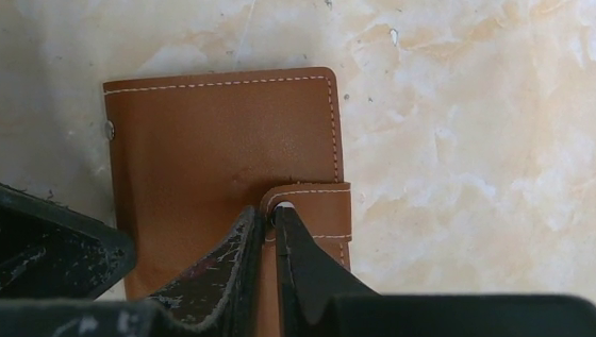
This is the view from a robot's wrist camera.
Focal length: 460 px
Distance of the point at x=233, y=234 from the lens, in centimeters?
Approximately 11.8 cm.
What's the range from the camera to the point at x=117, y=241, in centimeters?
12.8 cm, roughly.
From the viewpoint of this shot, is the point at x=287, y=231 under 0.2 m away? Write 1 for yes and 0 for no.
1
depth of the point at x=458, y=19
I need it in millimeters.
192 mm, roughly.
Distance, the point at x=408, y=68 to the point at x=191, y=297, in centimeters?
Around 14.1 cm.
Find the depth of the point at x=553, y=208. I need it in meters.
The depth is 0.216 m.
